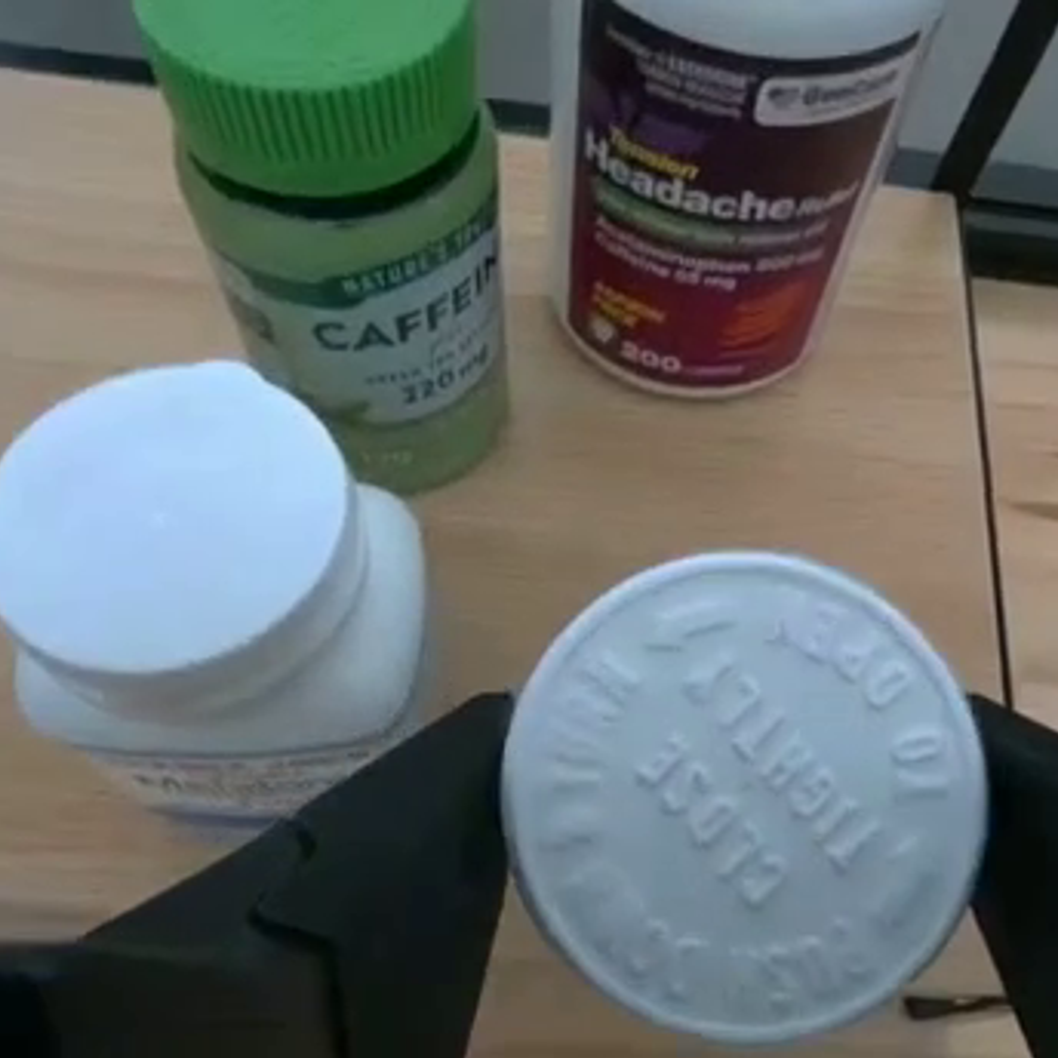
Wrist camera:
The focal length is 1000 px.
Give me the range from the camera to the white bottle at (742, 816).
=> 9 centimeters
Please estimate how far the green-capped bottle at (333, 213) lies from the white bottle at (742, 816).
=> 10 centimeters
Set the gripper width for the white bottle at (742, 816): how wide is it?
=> 4 centimeters
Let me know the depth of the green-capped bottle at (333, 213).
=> 14 centimeters
